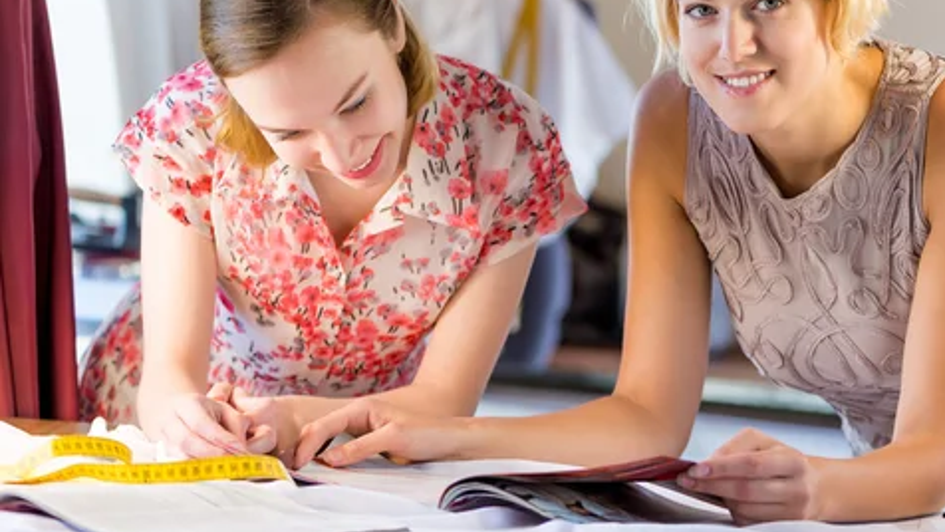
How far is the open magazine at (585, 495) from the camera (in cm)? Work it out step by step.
Opposite edges: (438, 502), (721, 502)
True size: about 21.2 cm
Size in pixels = 721 - 438 = 283 px
Focal length: about 2770 px
Distance from the camera = focal length * true size / size in pixels = 2770 * 21.2 / 283 = 207.5 cm
